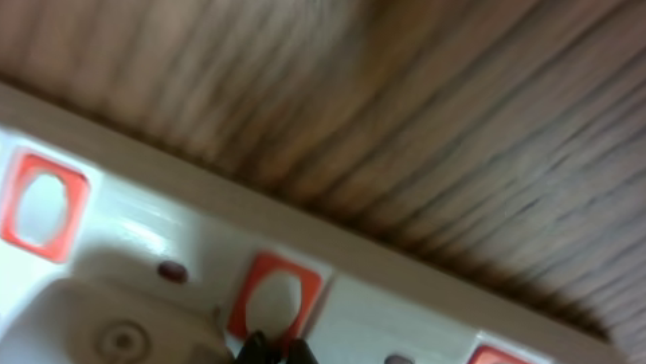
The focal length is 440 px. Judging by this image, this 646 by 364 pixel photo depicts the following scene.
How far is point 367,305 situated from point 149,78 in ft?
0.232

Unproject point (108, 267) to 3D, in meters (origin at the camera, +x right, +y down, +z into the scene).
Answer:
(-0.047, 0.019, 0.091)

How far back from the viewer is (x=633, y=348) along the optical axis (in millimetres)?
124

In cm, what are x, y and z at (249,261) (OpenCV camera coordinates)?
(-1.6, 1.7, 9.3)

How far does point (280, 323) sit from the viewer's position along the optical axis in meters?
0.097

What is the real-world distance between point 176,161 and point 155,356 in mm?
44

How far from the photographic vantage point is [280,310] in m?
0.096

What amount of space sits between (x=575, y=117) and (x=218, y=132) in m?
0.077

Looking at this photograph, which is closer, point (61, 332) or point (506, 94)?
point (61, 332)

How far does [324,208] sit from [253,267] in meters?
0.025

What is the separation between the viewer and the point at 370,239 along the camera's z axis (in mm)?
113

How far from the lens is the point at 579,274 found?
4.49 inches

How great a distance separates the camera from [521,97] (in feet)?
0.307

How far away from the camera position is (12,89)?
9.4 centimetres

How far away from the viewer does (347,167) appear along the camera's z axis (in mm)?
104

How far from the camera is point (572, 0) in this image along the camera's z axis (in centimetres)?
8.5

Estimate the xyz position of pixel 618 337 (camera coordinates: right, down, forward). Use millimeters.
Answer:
(80, 42, 123)

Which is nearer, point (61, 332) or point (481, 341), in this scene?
point (61, 332)

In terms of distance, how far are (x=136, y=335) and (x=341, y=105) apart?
0.062 meters

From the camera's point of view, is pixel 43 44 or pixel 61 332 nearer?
pixel 61 332

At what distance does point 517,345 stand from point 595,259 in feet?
0.098
